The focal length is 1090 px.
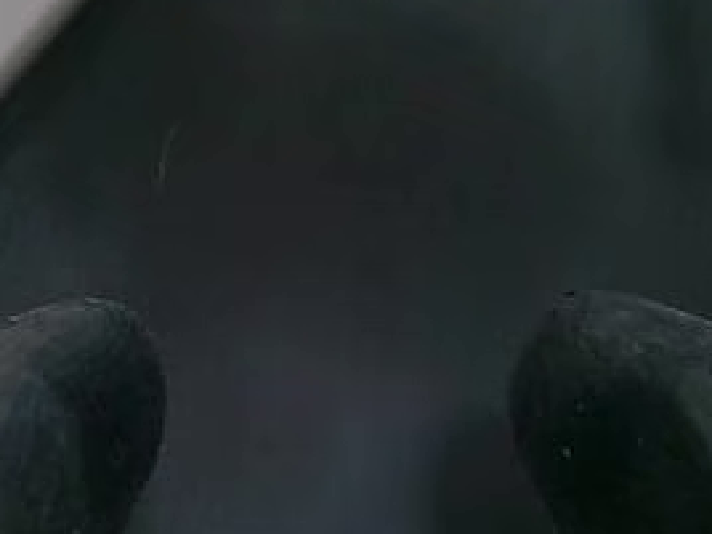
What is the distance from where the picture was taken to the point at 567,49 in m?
0.168

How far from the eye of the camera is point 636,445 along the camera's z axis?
3.17 inches

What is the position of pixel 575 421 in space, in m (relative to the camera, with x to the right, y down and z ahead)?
(0.018, 0.013, 0.090)

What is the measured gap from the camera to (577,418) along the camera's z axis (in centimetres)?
9.0

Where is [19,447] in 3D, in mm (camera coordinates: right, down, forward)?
(-22, 12, 69)

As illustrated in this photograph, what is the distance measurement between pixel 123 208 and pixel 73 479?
55 mm

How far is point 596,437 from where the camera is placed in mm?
87

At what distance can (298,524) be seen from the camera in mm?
106

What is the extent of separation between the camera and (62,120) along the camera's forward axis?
0.130 metres

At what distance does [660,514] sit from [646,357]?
0.037ft

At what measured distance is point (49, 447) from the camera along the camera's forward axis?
0.238 feet

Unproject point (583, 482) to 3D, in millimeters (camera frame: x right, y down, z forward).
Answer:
(18, 17, 90)

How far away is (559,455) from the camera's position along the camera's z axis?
9.4 centimetres

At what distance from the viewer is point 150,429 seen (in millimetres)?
94
